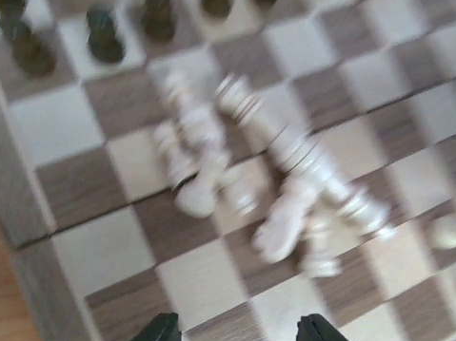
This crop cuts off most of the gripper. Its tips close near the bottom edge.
How far is the pale pawn @ x=317, y=263 displaced sideways from the gripper fingers?
[a] 0.033 metres to the left [b] 0.033 metres to the right
b

left or right of the jaws: the small brown-and-cream checked wooden board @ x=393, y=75
[a] right [b] left
a

Report the distance the small brown-and-cream checked wooden board lies ahead of the fingertips along the gripper's heading.
[a] 0.136 metres [b] 0.079 metres
a

Tell me the along-axis distance from the gripper's tips to the pale pawn @ x=317, y=263.
[a] 0.061 metres [b] 0.011 metres [c] 0.034 metres [d] 0.019 metres
a

